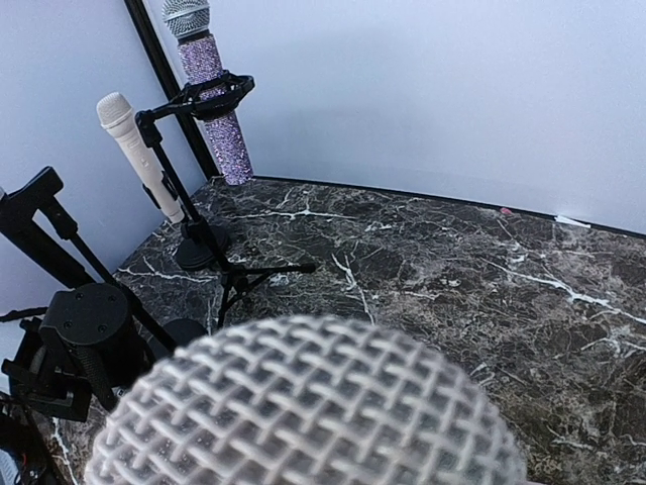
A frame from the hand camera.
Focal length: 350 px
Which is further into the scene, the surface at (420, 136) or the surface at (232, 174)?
the surface at (420, 136)

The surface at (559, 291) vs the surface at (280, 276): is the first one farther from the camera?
no

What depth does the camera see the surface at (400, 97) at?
about 50.8 cm

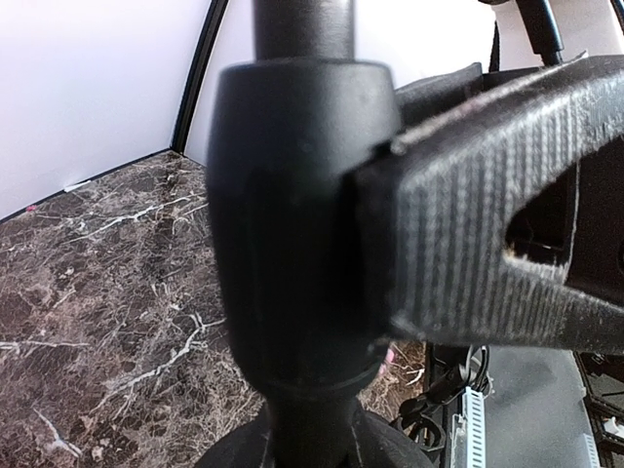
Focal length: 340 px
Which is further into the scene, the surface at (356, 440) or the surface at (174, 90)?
the surface at (174, 90)

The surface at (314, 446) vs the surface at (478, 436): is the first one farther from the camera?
no

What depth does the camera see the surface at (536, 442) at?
about 41.5 cm

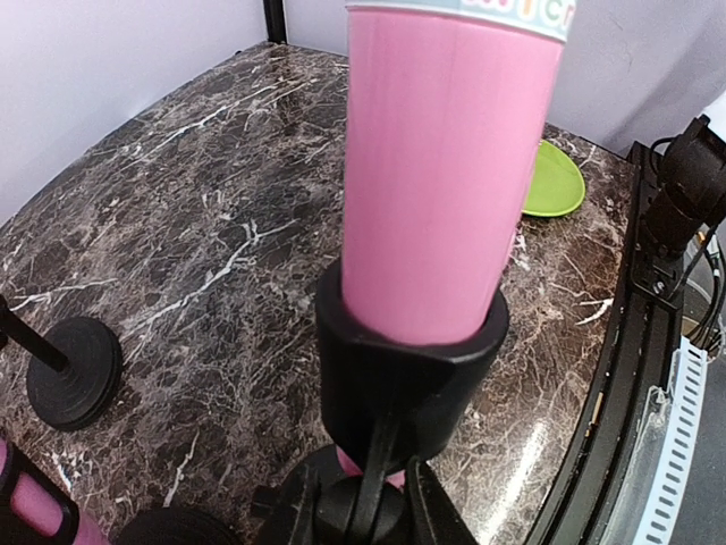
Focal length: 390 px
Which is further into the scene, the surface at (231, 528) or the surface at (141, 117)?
the surface at (141, 117)

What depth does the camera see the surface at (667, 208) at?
about 31.0 cm

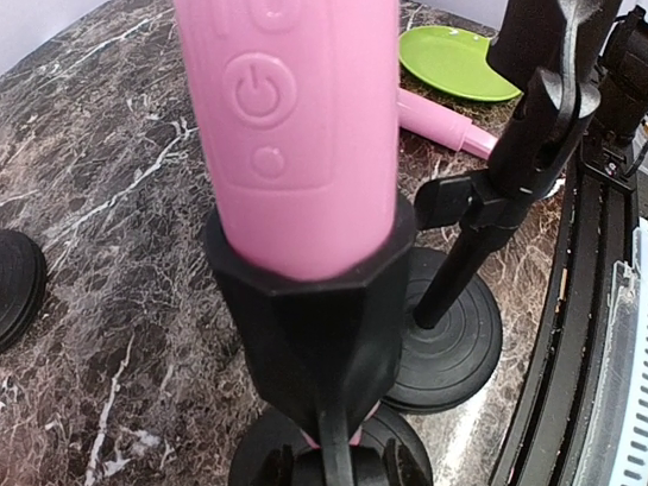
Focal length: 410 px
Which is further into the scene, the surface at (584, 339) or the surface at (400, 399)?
the surface at (584, 339)

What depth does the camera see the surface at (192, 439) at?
about 21.3 cm

